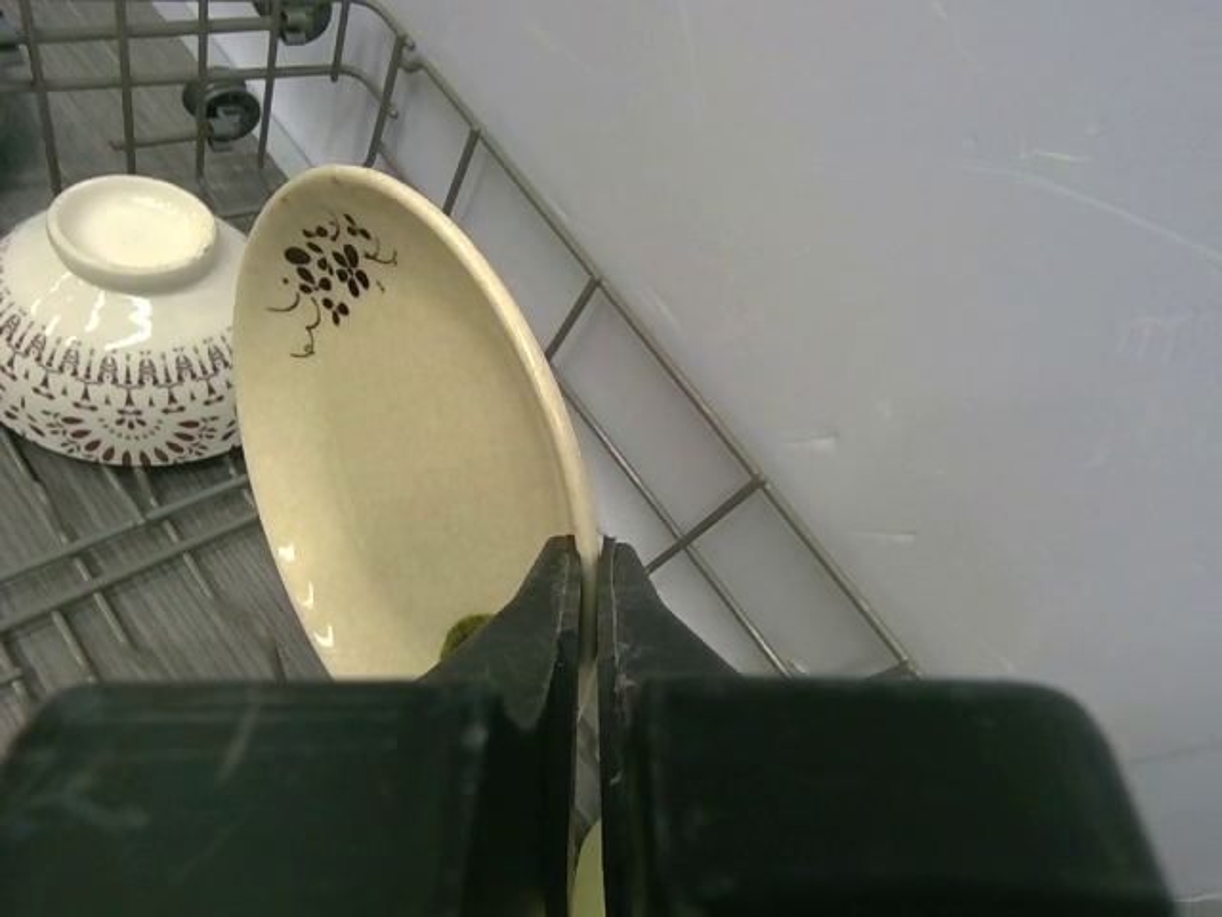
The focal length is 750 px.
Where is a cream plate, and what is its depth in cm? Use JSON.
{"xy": [413, 459], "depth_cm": 19.4}
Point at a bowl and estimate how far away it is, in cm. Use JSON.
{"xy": [121, 276], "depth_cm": 23.4}
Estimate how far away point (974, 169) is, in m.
0.198
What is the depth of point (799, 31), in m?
0.214
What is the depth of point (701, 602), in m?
0.325
